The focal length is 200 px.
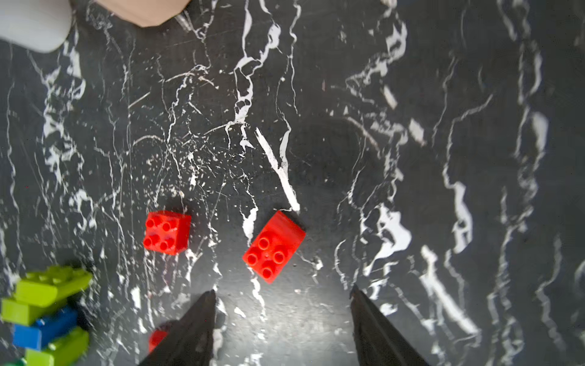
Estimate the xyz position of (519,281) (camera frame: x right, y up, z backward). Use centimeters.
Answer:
(18.6, -7.0, -16.2)

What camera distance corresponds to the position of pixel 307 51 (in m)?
0.185

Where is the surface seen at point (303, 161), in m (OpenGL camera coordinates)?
(0.018, 0.021, -0.186)

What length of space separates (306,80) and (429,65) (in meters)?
0.102

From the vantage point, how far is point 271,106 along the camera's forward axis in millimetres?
190

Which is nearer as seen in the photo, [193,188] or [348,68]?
[348,68]

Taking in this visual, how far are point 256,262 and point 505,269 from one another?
0.200m

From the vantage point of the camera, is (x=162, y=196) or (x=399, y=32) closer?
(x=399, y=32)

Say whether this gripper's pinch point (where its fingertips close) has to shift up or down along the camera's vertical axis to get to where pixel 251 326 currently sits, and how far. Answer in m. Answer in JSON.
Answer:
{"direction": "down", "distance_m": 0.073}

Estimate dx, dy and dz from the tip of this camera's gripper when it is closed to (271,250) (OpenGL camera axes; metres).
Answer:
(-0.011, 0.000, -0.076)

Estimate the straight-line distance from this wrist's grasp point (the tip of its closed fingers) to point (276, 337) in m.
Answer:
0.124

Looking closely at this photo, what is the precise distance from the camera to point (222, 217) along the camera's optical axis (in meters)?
0.197

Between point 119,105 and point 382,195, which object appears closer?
point 382,195

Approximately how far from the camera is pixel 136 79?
0.210m

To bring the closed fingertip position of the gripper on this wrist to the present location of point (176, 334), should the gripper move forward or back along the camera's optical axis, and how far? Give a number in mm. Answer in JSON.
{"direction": "back", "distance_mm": 26}

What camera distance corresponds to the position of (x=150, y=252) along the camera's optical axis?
0.208m

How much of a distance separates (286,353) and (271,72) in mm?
241

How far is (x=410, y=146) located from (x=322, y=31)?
4.77 inches

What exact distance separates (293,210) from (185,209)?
10.7 cm

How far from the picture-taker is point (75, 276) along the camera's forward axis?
8.12 inches

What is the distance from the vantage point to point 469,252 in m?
0.167

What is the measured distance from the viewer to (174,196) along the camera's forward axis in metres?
0.204

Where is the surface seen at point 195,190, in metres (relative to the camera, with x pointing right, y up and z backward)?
(-0.087, -0.004, -0.201)

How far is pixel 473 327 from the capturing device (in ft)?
0.545

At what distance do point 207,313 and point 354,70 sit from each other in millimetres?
194
